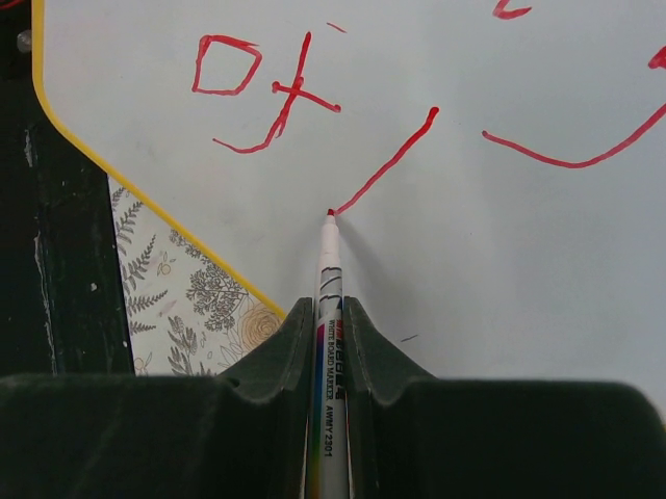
(1) What's the range from the camera to the surface at (206, 15)?
Solution: Approximately 16.4 centimeters.
(2) Which of the white marker at pixel (330, 312) and the whiteboard at pixel (500, 260) is at the greater distance from the camera?
Solution: The whiteboard.
(3) Is the surface at (285, 463) nearer to the point the photo was taken from than the surface at (347, 303)?
Solution: Yes.
(4) what's the real distance the surface at (90, 294) to the whiteboard at pixel (500, 260)
Solution: Approximately 29.9 centimeters.
(5) Pick the farther one: the surface at (90, 294) or the surface at (446, 180).
Solution: The surface at (90, 294).
